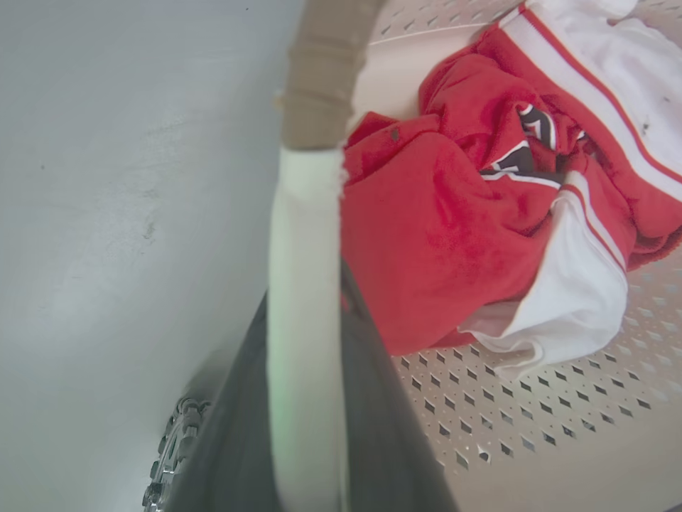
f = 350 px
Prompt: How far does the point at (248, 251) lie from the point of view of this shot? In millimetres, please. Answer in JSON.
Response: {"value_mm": 240}

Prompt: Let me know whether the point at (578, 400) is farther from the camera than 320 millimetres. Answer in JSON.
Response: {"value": false}

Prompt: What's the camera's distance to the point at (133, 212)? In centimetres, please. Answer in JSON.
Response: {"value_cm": 21.6}

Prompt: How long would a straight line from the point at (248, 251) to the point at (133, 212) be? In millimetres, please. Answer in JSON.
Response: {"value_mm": 77}

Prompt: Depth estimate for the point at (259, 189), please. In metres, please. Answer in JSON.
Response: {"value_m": 0.228}

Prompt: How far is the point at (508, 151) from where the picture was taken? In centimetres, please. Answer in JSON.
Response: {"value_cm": 18.8}

